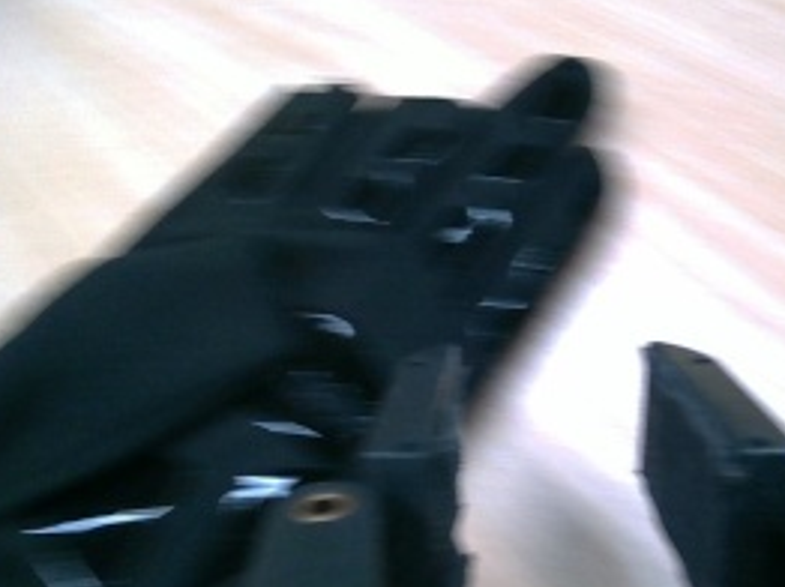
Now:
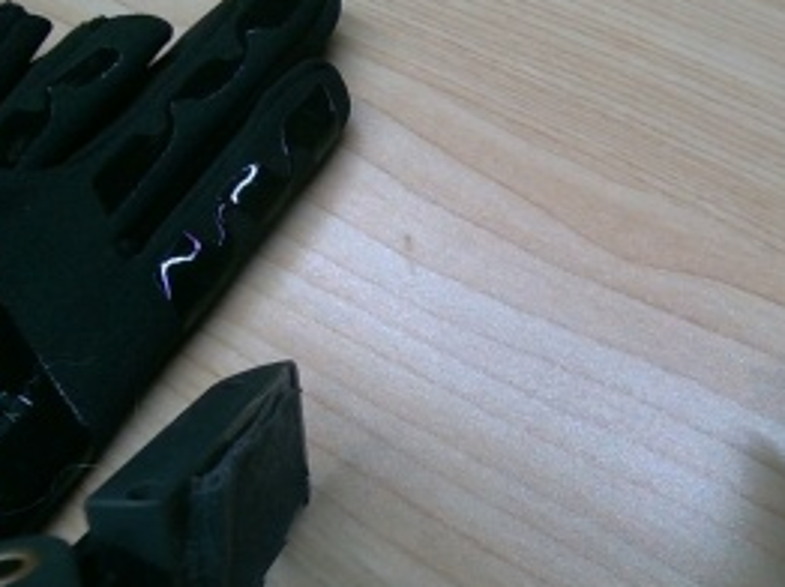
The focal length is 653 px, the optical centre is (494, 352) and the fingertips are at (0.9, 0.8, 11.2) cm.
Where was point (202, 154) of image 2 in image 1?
[500, 225]
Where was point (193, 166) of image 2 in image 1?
[492, 235]
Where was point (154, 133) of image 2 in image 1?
[465, 205]
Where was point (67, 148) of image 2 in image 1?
[400, 214]
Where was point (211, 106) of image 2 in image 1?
[506, 183]
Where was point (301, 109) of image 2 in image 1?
[581, 194]
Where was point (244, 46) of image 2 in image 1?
[533, 132]
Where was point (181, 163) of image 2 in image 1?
[485, 232]
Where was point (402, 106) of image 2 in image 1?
[661, 194]
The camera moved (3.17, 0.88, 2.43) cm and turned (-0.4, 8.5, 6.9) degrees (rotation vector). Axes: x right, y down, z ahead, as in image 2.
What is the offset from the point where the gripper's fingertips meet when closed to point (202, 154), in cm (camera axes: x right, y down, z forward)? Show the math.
In image 1: (500, 225)
Lens distortion: small
With the camera's turn undone = (500, 225) rotated by (0.4, -8.5, -6.9) degrees = (387, 225)
Shift in x = 387 - 202 = 185 px
Pixels from centre = 387 - 494 = -107 px
Depth = (focal length * move right - pixels from centre * move ahead) / shift = (653 * 3.17 - (-107) * 2.43) / 185 = (2070.01 - (-260.01)) / 185 = 2330.02 / 185 = 12.6 cm
Right of the camera = (x - centre x) * depth / focal length = (202 - 494) * 12.6 / 653 = -5.6 cm
Down from the camera = (y - centre y) * depth / focal length = (154 - 352) * 12.6 / 653 = -3.8 cm
From the fingertips = (right, down, depth) - fingertips = (-5.6, -3.8, 12.6) - (0.9, 0.8, 11.2) = (-6.5, -4.6, 1.4) cm
Between the fingers? no
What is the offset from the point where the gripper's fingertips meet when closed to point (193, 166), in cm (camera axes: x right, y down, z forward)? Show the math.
In image 1: (492, 235)
Lens distortion: small
With the camera's turn undone = (492, 235) rotated by (0.4, -8.5, -6.9) degrees = (380, 236)
Shift in x = 380 - 193 = 187 px
Pixels from centre = 380 - 494 = -114 px
Depth = (focal length * move right - pixels from centre * move ahead) / shift = (653 * 3.17 - (-114) * 2.43) / 187 = (2070.01 - (-277.02)) / 187 = 2347.03 / 187 = 12.6 cm
Right of the camera = (x - centre x) * depth / focal length = (193 - 494) * 12.6 / 653 = -5.8 cm
Down from the camera = (y - centre y) * depth / focal length = (166 - 352) * 12.6 / 653 = -3.6 cm
From the fingertips = (right, down, depth) - fingertips = (-5.8, -3.6, 12.6) - (0.9, 0.8, 11.2) = (-6.7, -4.4, 1.4) cm
Between the fingers? no
